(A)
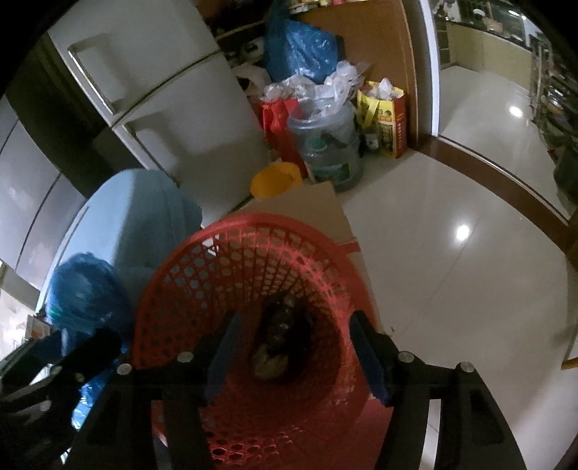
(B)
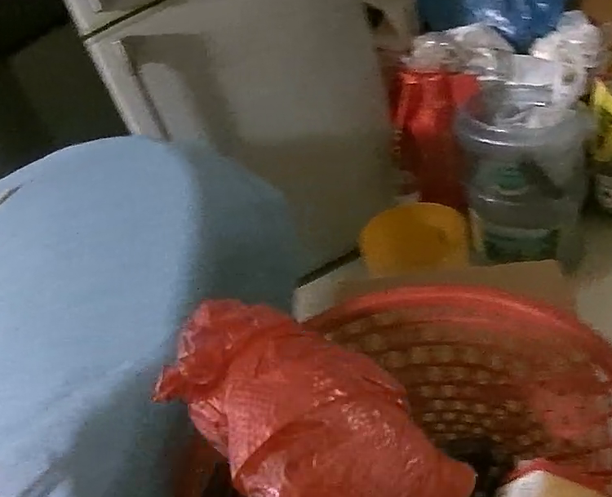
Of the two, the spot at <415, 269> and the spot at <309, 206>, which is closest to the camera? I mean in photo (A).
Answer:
The spot at <309, 206>.
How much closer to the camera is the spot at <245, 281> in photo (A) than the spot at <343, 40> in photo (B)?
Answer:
71.5 centimetres.
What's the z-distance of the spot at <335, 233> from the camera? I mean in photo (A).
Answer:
Approximately 34.0 centimetres.
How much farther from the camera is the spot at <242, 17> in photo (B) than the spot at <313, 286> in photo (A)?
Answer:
64.2 centimetres.
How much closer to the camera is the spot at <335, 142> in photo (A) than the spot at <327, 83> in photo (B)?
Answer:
25.5 centimetres.
